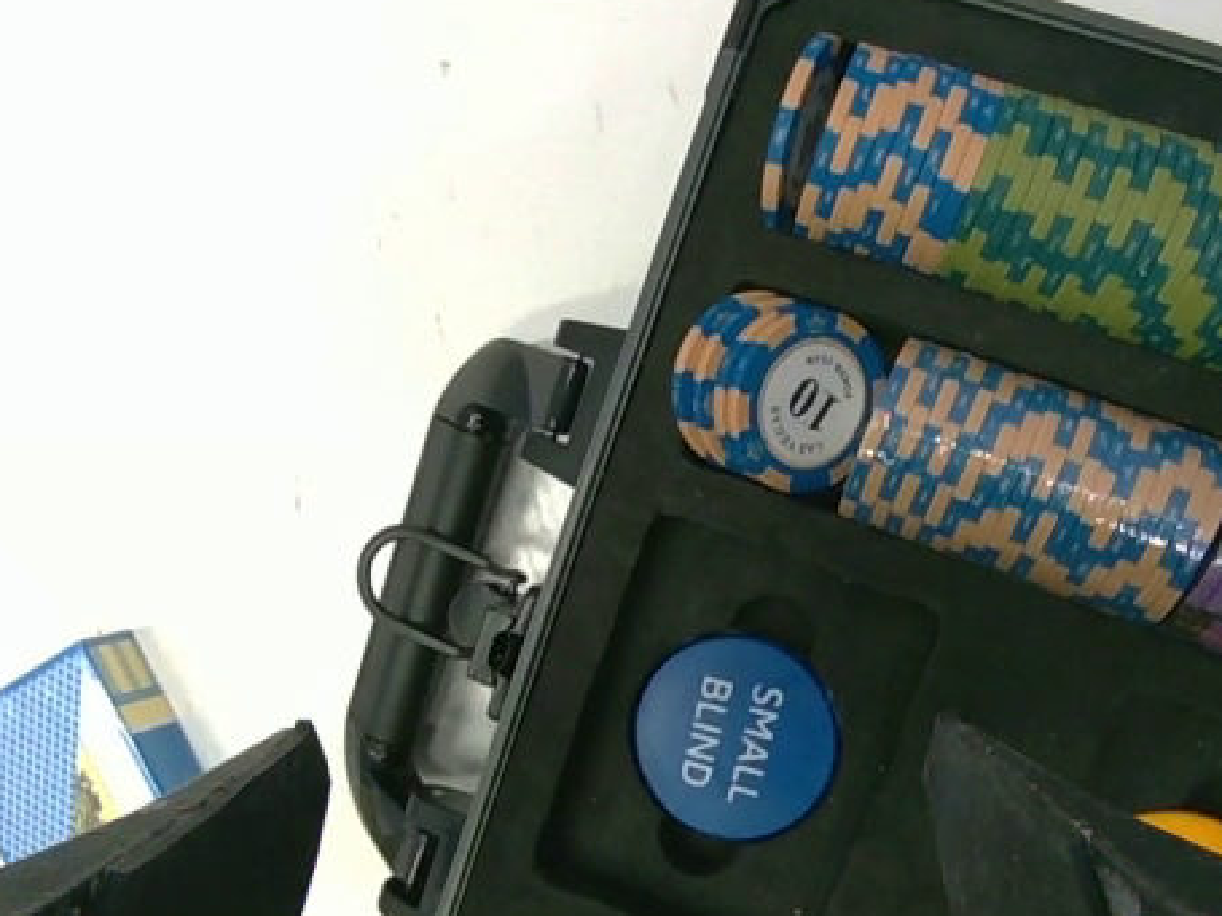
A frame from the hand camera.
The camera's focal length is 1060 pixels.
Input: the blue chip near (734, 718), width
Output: Approximately 49 mm.
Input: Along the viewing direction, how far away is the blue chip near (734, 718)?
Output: Approximately 252 mm.
